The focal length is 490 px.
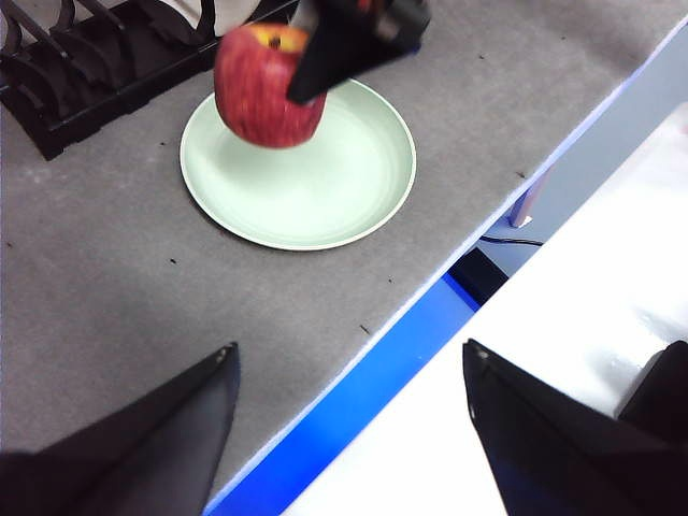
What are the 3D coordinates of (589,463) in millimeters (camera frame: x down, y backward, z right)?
(32, -76, 37)

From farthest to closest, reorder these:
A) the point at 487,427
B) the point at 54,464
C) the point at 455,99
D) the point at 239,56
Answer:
the point at 455,99 > the point at 239,56 > the point at 487,427 > the point at 54,464

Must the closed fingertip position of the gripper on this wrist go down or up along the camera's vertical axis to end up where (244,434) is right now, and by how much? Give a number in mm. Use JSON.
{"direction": "down", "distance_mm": 91}

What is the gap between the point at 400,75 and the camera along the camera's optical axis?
0.51m

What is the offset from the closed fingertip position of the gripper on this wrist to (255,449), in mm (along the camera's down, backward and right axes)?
(99, -190, -64)

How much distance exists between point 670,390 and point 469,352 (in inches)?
12.29

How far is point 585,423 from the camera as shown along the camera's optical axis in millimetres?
87

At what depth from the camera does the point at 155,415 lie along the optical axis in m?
0.09

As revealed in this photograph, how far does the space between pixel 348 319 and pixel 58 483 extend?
1.030 feet

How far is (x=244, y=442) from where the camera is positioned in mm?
325

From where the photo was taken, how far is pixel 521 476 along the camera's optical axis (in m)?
0.10

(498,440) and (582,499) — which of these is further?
(498,440)

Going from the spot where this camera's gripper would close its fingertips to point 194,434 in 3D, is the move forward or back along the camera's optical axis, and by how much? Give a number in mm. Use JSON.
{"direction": "back", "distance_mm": 32}

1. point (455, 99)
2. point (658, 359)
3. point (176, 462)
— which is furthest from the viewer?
point (455, 99)

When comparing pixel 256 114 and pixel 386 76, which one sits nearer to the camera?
pixel 256 114

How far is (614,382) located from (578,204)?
0.17 meters

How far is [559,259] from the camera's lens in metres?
0.42

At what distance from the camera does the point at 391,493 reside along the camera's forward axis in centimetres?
32.0

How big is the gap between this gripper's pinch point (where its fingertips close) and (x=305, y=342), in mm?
235

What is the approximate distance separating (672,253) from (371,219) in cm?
26.7

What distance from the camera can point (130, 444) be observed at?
0.08 m

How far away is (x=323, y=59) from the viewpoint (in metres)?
0.31

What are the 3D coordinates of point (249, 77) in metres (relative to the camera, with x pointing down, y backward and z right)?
(-0.119, -0.322, -0.067)

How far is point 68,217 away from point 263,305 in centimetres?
17.6

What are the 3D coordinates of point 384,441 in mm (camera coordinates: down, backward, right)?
(126, -336, 22)

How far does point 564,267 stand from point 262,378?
0.26m
